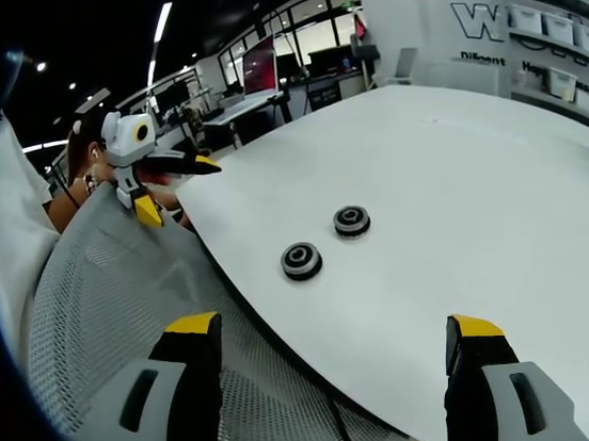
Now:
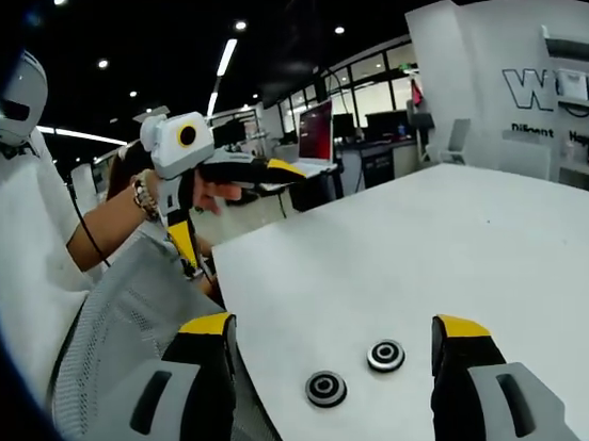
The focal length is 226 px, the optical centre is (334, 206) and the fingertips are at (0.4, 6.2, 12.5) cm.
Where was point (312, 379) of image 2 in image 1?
[286, 253]
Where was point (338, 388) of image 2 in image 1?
[312, 255]
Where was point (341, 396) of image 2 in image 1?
[316, 263]
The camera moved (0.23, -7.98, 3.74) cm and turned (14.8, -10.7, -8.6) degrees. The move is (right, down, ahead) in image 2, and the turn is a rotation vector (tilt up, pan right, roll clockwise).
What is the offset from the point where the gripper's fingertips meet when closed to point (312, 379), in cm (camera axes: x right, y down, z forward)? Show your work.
Same point in image 1: (286, 253)
Lens distortion: too large to triangulate
Depth by eye ≈ 19.2 cm
Right of the camera ≈ -2.4 cm
Down from the camera ≈ 18.9 cm
Offset = (right, down, depth) - fingertips = (-2.4, 18.9, 19.2) - (0.4, 6.2, 12.5) = (-2.8, 12.7, 6.7) cm
Is that point where the fingertips would close? no
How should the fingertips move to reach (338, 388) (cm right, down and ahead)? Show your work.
Same point in image 1: (312, 255)
Lens distortion: too large to triangulate
Depth by eye ≈ 17.8 cm
Right of the camera ≈ 0.4 cm
Down from the camera ≈ 18.8 cm
Offset = (right, down, depth) - fingertips = (0.4, 18.8, 17.8) - (0.4, 6.2, 12.5) = (0.0, 12.6, 5.3) cm
Is that point where the fingertips would close? no
